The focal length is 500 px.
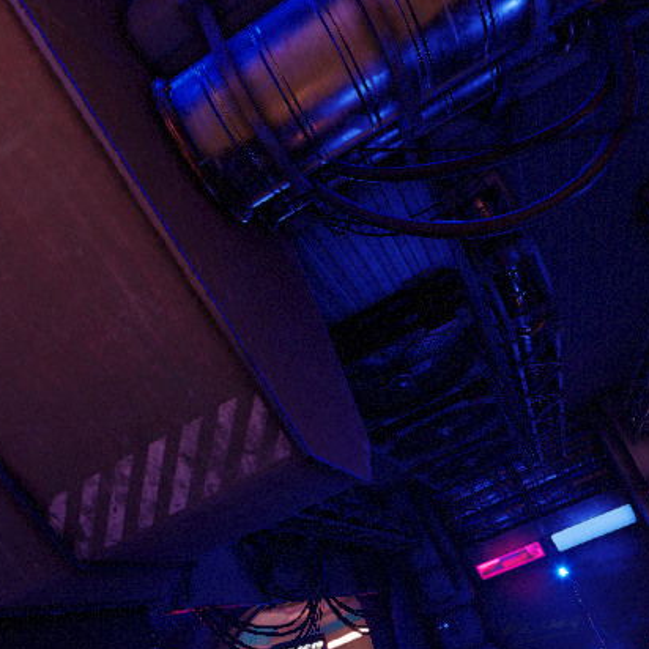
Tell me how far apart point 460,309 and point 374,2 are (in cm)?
794

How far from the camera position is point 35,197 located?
4327mm

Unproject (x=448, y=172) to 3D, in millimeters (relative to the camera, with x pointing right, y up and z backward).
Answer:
(1504, 1835, -6170)

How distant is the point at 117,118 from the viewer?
14.7 ft

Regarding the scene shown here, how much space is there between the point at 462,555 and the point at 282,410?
1151 inches

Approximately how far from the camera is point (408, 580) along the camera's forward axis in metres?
29.8

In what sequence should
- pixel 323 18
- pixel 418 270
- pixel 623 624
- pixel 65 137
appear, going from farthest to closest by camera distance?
pixel 623 624, pixel 418 270, pixel 323 18, pixel 65 137

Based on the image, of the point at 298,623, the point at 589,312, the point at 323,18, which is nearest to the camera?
the point at 323,18

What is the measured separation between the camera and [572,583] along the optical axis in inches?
1062

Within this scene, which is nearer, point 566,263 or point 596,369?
point 566,263

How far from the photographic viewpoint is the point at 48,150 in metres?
4.22

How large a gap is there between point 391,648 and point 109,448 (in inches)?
1202

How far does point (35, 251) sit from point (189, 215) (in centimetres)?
138

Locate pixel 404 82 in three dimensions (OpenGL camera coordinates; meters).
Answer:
(0.84, 2.53, -5.37)

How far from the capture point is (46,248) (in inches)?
175

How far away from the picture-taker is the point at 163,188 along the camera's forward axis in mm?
4655

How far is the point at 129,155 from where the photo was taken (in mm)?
4335

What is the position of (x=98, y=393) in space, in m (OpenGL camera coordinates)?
(-2.14, -0.66, -4.77)

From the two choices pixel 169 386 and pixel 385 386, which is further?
pixel 385 386

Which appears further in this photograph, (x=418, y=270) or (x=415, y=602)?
(x=415, y=602)

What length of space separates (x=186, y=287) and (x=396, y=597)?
3015cm

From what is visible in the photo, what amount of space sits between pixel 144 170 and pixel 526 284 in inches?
302

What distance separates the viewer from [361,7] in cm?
501
